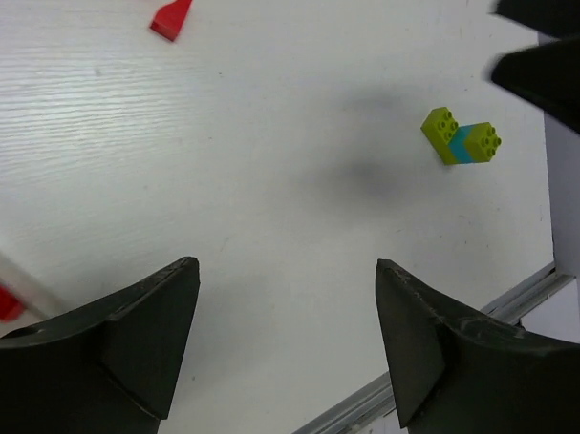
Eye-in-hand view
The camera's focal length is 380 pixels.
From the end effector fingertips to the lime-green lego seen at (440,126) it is 34.2 centimeters.
